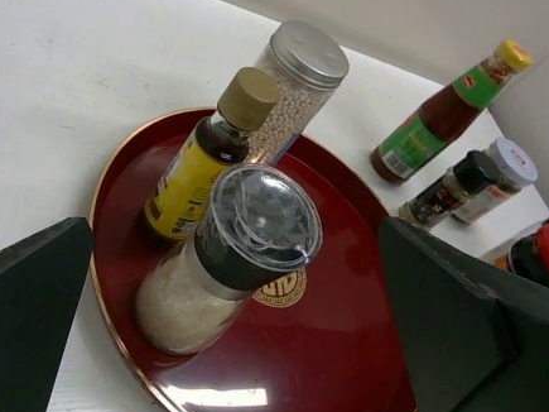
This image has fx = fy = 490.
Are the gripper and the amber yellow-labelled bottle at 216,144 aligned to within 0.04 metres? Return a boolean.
False
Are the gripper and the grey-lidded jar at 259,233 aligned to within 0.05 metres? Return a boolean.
False
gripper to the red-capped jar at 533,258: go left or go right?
I'd say right.
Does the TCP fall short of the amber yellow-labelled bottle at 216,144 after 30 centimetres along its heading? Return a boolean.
False
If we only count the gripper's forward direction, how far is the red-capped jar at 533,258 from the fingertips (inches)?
It's 4.3 inches.
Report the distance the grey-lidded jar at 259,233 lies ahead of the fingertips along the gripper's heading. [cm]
About 4.6 centimetres.
